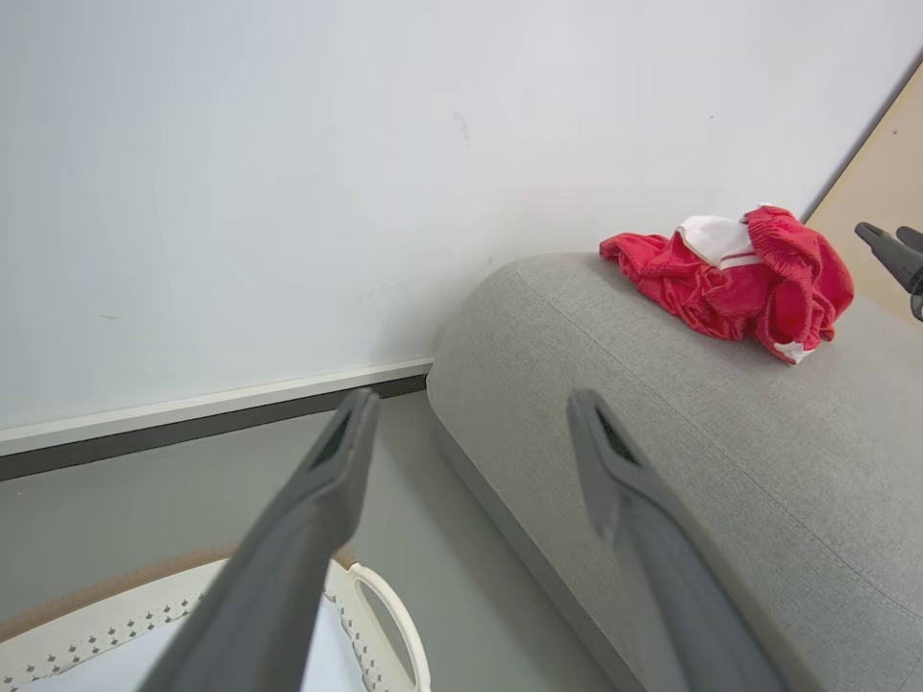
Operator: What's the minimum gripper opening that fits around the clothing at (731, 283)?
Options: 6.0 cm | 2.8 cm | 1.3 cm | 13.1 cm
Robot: 13.1 cm
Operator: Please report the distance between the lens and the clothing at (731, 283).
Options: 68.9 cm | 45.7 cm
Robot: 45.7 cm
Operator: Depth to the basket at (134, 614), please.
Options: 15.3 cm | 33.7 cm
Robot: 33.7 cm
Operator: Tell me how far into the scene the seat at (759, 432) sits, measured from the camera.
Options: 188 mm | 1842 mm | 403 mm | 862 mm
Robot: 403 mm
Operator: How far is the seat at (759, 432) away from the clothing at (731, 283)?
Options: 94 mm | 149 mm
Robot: 149 mm
